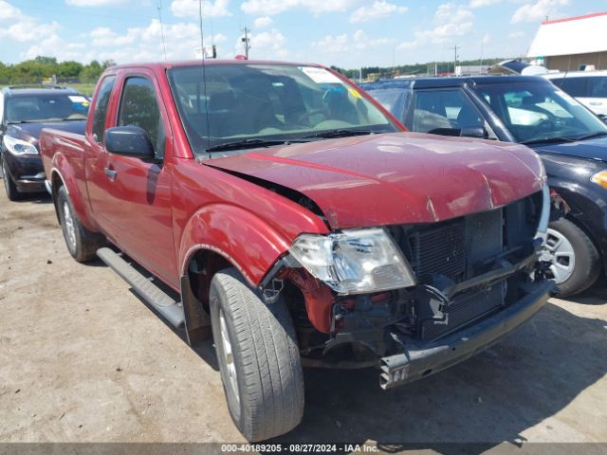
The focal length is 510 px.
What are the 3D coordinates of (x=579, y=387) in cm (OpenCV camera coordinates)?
(166, 96, 310)

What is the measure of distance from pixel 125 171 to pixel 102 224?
3.44 feet

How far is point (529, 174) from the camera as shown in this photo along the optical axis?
273 cm

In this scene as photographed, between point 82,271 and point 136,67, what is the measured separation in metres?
2.54

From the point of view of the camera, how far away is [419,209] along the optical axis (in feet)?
7.23

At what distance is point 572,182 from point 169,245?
10.1 ft

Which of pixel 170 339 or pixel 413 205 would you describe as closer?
pixel 413 205

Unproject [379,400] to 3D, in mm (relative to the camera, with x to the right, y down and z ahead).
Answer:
(449, 1017, 3025)

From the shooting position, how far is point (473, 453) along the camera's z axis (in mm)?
2564

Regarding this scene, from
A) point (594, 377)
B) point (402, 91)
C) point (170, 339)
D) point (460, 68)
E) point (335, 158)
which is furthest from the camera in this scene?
point (460, 68)

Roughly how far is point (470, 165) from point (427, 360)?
3.21 ft

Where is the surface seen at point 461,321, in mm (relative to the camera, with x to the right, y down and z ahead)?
(782, 468, 2551)

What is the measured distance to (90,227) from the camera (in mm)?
5020

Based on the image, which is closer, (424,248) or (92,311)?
(424,248)

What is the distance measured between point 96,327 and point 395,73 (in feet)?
67.1

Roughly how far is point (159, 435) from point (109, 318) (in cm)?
172

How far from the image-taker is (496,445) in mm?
2627

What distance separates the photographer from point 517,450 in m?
2.58

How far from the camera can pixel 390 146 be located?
9.69ft

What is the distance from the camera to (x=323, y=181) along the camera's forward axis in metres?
2.31

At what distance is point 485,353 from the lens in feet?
11.4

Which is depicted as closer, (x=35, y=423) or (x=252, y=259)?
(x=252, y=259)

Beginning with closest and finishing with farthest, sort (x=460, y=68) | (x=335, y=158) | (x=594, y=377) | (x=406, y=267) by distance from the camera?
(x=406, y=267)
(x=335, y=158)
(x=594, y=377)
(x=460, y=68)
